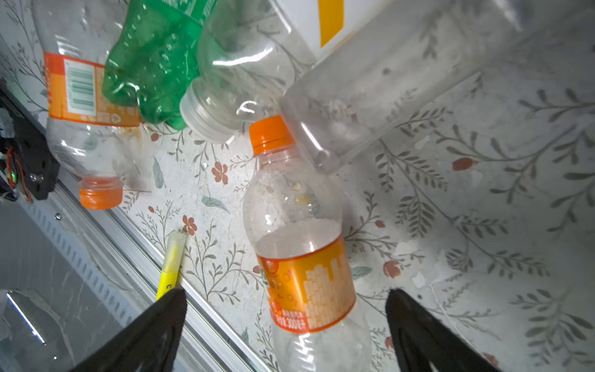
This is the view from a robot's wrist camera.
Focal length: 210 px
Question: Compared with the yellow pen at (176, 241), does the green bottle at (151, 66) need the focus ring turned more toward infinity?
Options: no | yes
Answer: no

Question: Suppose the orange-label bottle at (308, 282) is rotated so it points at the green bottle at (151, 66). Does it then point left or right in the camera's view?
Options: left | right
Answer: left

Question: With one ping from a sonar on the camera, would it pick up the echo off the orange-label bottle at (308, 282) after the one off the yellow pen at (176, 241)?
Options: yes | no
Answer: no

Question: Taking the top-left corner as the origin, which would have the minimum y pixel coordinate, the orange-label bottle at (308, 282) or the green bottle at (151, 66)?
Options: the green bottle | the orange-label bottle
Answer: the green bottle

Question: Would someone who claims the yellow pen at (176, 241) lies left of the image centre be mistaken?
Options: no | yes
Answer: no

